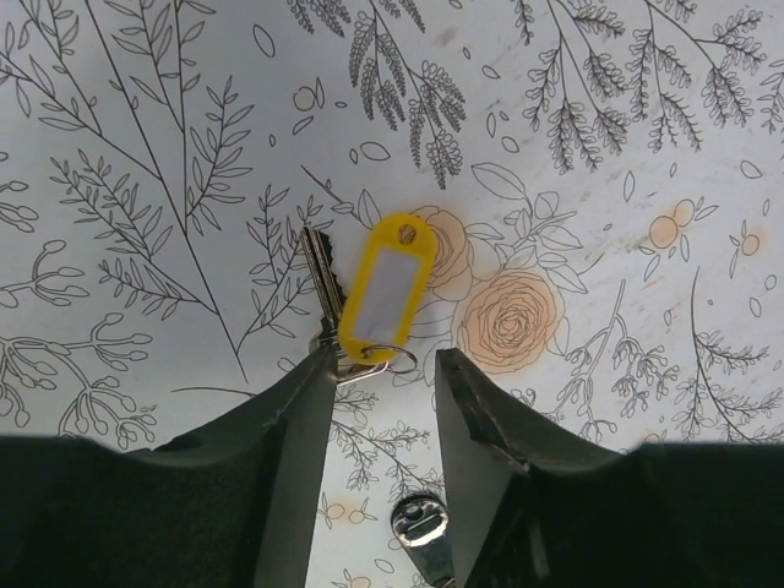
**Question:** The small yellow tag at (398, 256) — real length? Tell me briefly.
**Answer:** Roughly 0.049 m.

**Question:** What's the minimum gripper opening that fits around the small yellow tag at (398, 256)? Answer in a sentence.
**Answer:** I'd say 0.022 m.

